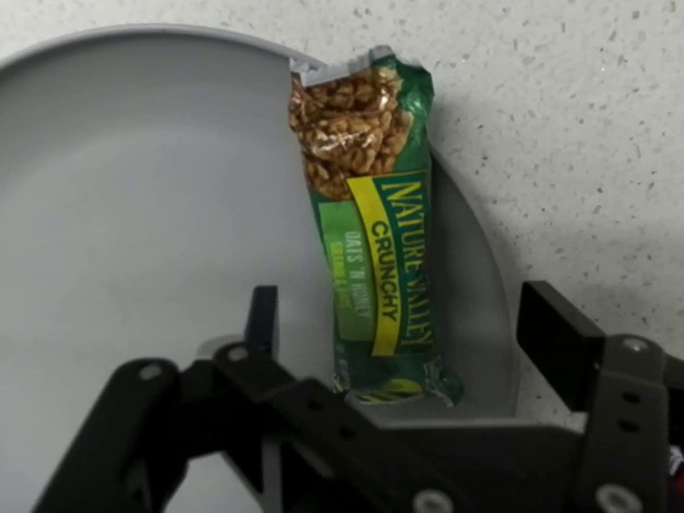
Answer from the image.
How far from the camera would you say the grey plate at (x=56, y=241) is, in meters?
0.200 meters
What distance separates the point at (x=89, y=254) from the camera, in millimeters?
202 millimeters
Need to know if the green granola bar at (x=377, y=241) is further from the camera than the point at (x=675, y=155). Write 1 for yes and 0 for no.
0
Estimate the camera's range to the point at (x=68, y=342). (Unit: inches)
8.3 inches
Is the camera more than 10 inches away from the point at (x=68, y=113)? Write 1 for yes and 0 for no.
0
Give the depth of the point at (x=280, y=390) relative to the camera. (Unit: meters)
0.096 meters
